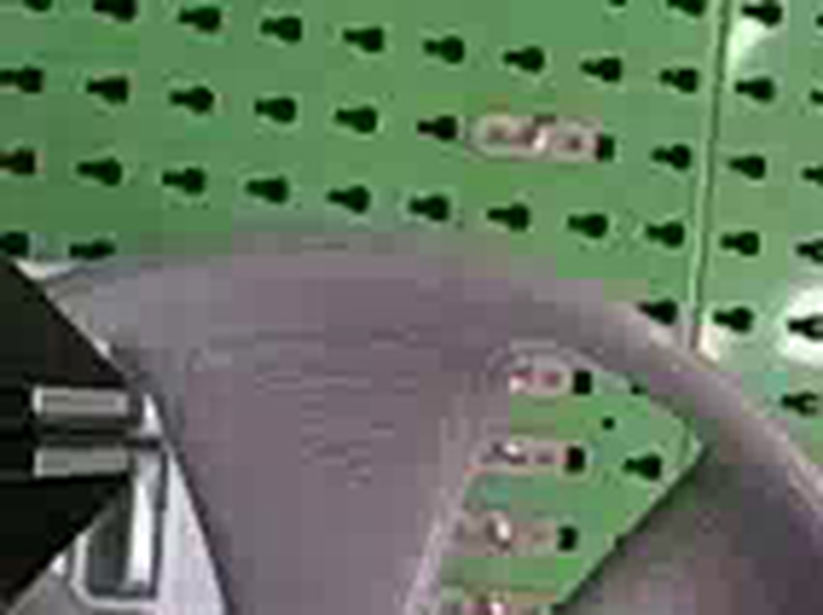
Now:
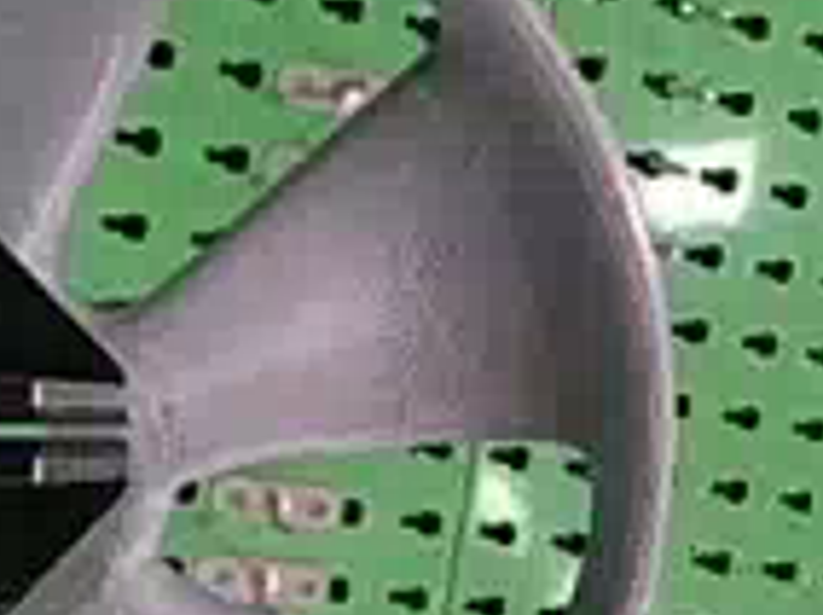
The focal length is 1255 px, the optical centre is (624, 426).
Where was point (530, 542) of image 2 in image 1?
out of view
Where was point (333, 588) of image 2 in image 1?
out of view
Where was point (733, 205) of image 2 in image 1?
out of view
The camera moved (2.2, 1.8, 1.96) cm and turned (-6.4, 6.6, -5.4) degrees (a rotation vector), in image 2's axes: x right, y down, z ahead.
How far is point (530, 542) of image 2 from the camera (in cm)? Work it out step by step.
In image 1: out of view, so can't triangulate
Depth by eye ≈ 81.4 cm
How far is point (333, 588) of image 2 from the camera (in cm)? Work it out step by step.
In image 1: out of view, so can't triangulate
Depth by eye ≈ 79.8 cm
